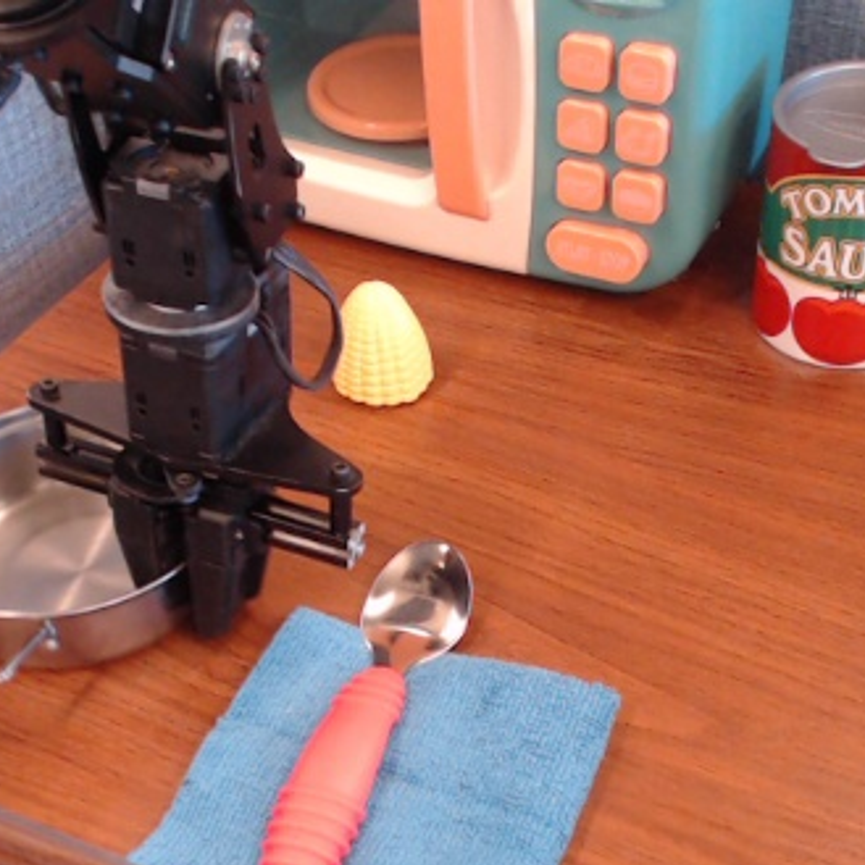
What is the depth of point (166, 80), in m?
0.34
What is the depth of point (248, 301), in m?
0.42
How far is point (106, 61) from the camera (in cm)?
33.1
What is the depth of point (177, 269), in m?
0.40
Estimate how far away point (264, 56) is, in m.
0.38
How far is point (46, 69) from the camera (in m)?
0.35
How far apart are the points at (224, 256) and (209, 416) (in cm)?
4.4
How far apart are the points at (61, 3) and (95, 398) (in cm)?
17.1
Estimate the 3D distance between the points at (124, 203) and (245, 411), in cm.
7.1
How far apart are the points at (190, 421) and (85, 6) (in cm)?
14.6
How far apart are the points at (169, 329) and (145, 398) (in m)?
0.03
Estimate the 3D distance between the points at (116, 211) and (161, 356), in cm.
4.0
